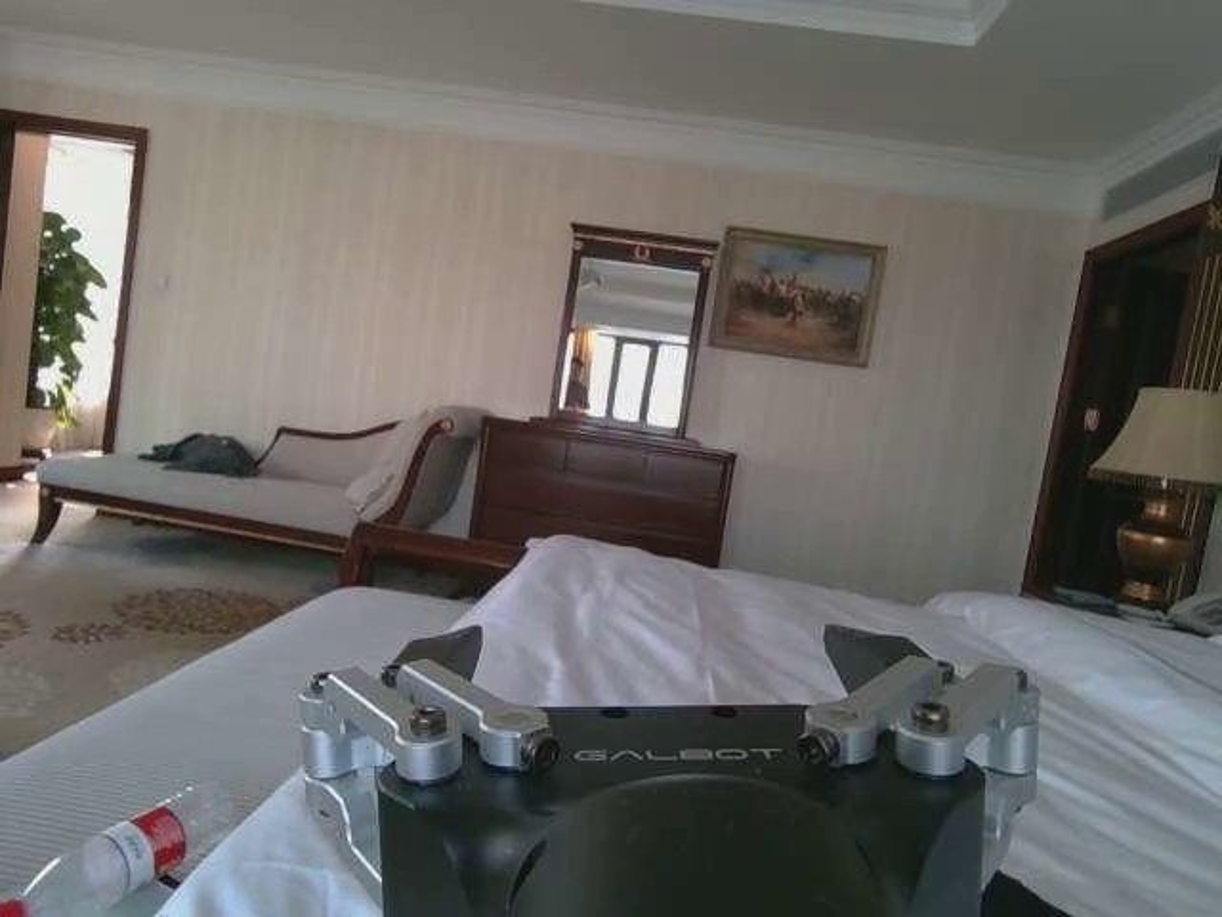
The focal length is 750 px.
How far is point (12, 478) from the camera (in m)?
4.216
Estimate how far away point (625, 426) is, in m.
3.748
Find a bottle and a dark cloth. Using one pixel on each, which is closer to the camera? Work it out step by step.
Bottle: at (83, 883), depth ~ 65.6 cm
Dark cloth: at (205, 453), depth ~ 352.3 cm
Depths: 65.6 < 352.3
Answer: bottle
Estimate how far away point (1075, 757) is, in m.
0.949
